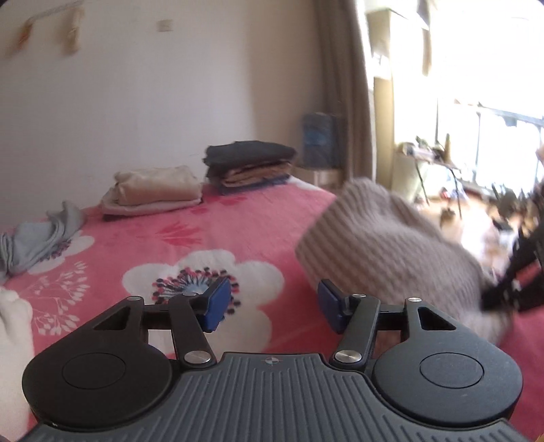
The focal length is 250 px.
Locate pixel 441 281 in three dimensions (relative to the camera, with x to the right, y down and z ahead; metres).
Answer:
(0.178, 0.060, 0.222)

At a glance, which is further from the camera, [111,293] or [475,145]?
[475,145]

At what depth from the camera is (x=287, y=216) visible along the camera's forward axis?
22.34 inches

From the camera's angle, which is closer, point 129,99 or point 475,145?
point 129,99

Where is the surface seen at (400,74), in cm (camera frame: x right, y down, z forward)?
(98.2, -115.2, 154.0)

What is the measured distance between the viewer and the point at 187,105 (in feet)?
4.495

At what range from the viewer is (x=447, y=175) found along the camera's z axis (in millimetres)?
2239

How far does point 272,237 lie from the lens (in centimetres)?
47.7

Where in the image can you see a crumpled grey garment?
(37,238)

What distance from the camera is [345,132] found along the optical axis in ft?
5.267

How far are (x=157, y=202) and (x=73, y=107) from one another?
1.164 meters

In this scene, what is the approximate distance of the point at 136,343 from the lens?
0.060 m

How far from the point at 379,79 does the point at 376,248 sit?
185.9 cm

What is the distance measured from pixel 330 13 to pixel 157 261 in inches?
75.64

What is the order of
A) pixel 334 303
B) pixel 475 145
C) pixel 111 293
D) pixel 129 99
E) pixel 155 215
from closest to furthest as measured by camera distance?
pixel 334 303 → pixel 111 293 → pixel 155 215 → pixel 129 99 → pixel 475 145

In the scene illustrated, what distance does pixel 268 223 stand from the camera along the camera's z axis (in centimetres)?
53.6

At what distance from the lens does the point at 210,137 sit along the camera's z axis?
151.7 centimetres

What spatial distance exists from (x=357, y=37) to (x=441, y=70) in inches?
44.42
